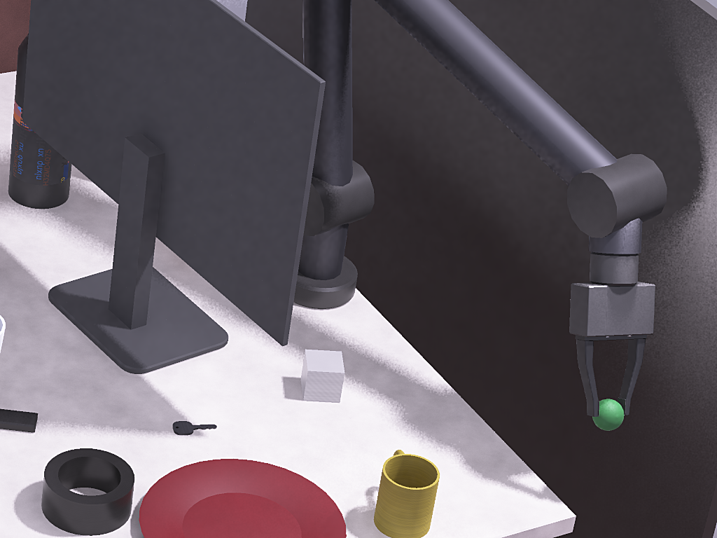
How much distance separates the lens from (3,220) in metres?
3.580

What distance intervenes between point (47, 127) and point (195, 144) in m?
0.360

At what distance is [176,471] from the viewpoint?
10.253 feet

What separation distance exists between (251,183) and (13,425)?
431mm

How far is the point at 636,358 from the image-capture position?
3.164m

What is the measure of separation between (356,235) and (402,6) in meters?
0.808

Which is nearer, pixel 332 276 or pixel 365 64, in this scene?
pixel 332 276

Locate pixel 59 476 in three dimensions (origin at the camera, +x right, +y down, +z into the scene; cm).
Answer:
(-36.3, 25.2, 305.8)

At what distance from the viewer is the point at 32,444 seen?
3157 millimetres

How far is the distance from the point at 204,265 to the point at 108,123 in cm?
25.2

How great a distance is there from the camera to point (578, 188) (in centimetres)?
311.9

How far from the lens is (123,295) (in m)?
3.371

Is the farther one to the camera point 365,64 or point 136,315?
point 365,64

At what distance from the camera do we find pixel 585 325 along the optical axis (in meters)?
3.113

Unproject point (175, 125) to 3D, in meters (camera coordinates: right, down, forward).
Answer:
(-0.234, -0.183, 3.214)

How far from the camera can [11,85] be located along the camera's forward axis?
390.4 centimetres

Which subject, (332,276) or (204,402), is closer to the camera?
(204,402)

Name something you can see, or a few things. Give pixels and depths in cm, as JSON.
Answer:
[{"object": "cube", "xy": [322, 376], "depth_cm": 329.3}, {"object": "key", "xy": [189, 427], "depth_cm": 322.5}]
